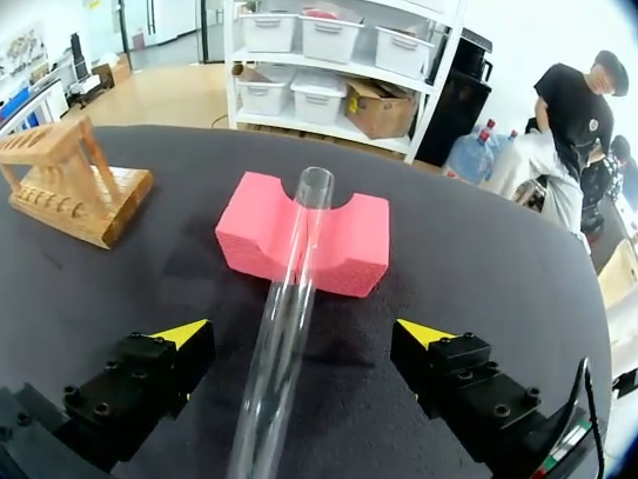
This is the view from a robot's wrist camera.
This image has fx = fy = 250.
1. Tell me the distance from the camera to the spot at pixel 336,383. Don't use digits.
Eleven centimetres
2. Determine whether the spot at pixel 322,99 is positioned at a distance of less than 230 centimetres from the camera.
Yes
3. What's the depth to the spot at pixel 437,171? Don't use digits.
One hundred fifty-three centimetres
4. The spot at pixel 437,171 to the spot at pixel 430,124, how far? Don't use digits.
Thirty-four centimetres
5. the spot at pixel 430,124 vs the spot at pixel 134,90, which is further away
The spot at pixel 134,90
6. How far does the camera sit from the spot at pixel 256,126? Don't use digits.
One hundred forty-nine centimetres
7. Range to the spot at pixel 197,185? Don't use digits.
Seventeen centimetres
